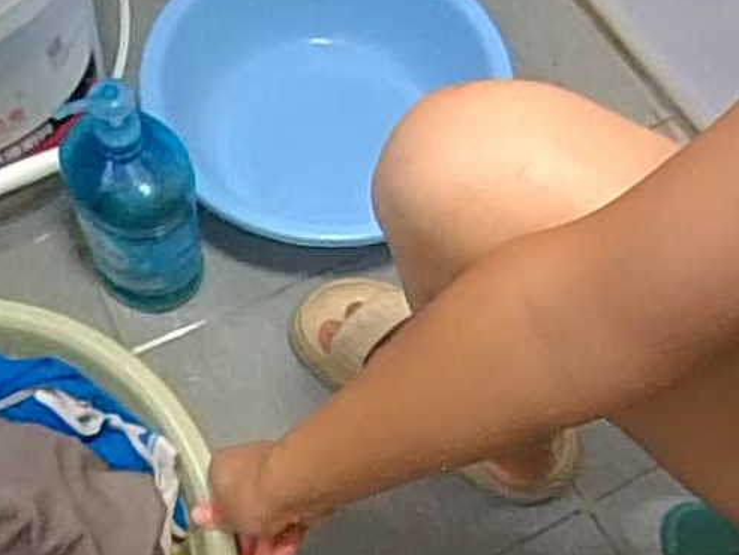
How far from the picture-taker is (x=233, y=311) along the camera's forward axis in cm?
88.6

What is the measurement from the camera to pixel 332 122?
969 mm

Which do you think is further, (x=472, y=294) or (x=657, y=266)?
(x=472, y=294)

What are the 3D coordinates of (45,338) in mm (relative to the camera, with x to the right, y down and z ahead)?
(-232, 43, 698)

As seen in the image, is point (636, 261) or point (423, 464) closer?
point (636, 261)

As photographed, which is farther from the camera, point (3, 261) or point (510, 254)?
point (3, 261)

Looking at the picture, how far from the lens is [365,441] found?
47.5cm

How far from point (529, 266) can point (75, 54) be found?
48.0cm

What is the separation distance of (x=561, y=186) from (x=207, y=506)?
13.89 inches

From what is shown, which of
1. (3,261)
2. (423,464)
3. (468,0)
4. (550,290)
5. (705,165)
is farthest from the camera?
(468,0)

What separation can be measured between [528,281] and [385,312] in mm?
439

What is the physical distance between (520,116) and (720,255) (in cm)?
13.0

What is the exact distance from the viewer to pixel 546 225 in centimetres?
42.0

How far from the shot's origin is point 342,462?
1.614ft

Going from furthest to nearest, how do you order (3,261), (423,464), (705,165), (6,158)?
(3,261), (6,158), (423,464), (705,165)

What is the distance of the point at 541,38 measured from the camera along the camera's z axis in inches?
40.21

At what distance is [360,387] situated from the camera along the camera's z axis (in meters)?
0.48

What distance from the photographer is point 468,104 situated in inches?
17.44

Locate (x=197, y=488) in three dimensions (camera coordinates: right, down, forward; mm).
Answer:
(-117, 142, 665)

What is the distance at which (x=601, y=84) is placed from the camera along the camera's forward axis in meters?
1.00

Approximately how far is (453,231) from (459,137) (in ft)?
0.14

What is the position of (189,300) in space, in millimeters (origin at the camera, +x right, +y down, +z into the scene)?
(-161, 21, 875)

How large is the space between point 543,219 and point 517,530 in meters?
0.46
